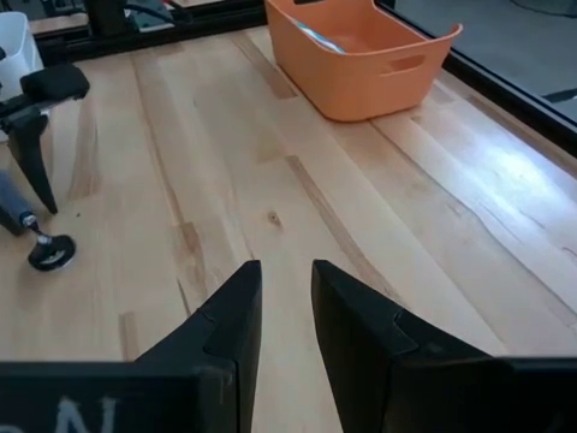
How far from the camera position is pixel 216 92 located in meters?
0.444

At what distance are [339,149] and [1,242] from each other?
11.77 inches

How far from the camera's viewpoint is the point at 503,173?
13.82 inches

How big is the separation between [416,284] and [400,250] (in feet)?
0.095

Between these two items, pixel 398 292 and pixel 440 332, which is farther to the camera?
pixel 398 292

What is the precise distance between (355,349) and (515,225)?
0.283 meters

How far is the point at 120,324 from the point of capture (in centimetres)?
24.7

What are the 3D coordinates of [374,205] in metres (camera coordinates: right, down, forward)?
(0.069, -0.009, 0.324)

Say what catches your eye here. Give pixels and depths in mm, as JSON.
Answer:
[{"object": "spoon", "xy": [42, 238], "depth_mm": 273}]

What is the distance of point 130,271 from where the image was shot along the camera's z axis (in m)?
0.276

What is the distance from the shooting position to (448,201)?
1.075ft

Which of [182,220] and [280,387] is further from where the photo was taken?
[182,220]

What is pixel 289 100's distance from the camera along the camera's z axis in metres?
0.431

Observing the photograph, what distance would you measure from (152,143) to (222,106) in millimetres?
92

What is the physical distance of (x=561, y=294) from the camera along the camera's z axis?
27.0 cm

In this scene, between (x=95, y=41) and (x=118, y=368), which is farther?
(x=95, y=41)

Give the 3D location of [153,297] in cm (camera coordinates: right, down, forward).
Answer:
(-9.3, 5.5, 26.2)

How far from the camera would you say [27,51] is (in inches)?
14.62
